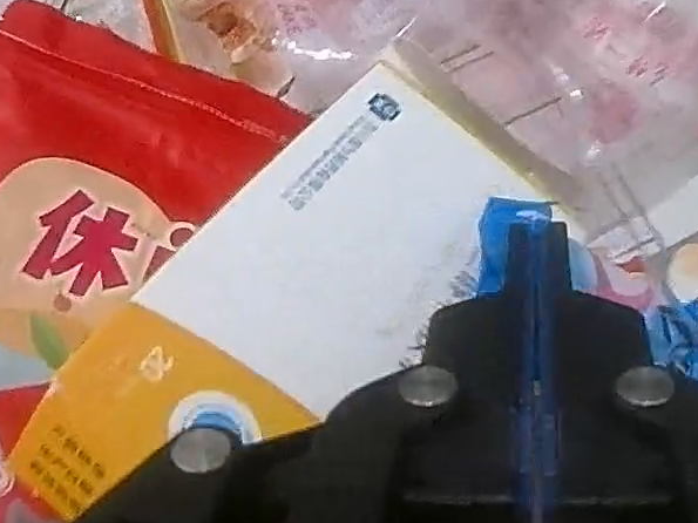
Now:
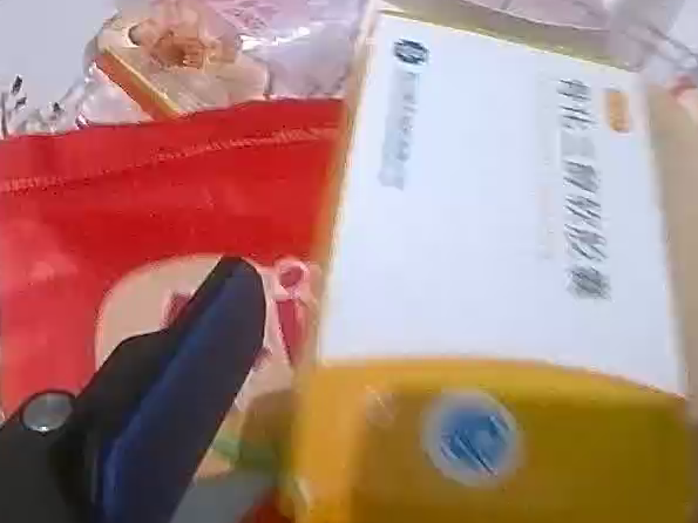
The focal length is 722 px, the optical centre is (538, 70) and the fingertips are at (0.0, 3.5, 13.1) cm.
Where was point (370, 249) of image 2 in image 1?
[236, 241]
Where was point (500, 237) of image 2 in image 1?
[354, 299]
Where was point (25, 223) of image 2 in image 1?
[0, 68]
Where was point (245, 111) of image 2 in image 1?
[231, 88]
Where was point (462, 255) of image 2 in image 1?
[311, 294]
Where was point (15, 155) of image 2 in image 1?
[30, 16]
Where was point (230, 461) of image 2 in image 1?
[35, 341]
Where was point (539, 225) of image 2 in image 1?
[398, 308]
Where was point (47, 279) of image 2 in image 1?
out of view
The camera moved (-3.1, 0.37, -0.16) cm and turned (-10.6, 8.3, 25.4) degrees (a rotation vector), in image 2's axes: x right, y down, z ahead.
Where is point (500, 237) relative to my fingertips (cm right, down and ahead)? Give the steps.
In image 1: (354, 299)
Lens distortion: large, but it has little effect on this depth
Without the rotation = (354, 299) rotated by (10.6, -8.3, -25.4) degrees = (341, 246)
Shift in x = 341 - 500 = -159 px
Pixels from centre = 341 - 538 = -197 px
Depth = (focal length · move right - pixels from centre · move ahead) / shift = (722 · (-3.1) - (-197) · (-0.16)) / (-159) = (-2238.2 - 31.52) / (-159) = -2269.72 / (-159) = 14.3 cm
Right of the camera = (x - centre x) · depth / focal length = (500 - 538) · 14.3 / 722 = -0.8 cm
Down from the camera = (y - centre y) · depth / focal length = (237 - 70) · 14.3 / 722 = 3.3 cm
Offset = (right, down, depth) - fingertips = (-0.8, 3.3, 14.3) - (0.0, 3.5, 13.1) = (-0.8, -0.2, 1.2) cm
Between the fingers? maybe
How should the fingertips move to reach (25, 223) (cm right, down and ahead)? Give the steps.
In image 1: (0, 68)
Lens distortion: too large to triangulate
Depth by eye ≈ 12.8 cm
Right of the camera ≈ -11.4 cm
Down from the camera ≈ 3.4 cm
Offset = (right, down, depth) - fingertips = (-11.4, 3.4, 12.8) - (0.0, 3.5, 13.1) = (-11.4, -0.1, -0.3) cm
Between the fingers? no
